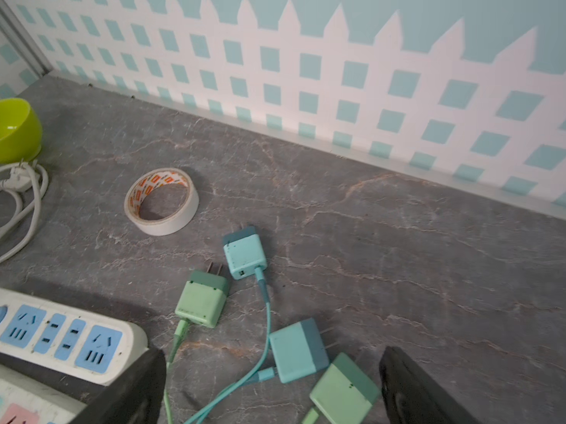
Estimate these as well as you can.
Along the approach vector, what's the offset from the TCP to the short white power strip near (84,344) in mm? 108
How much left-right adjustment before the fingers are lined up with the short white power strip near (84,344) in mm? 183 left
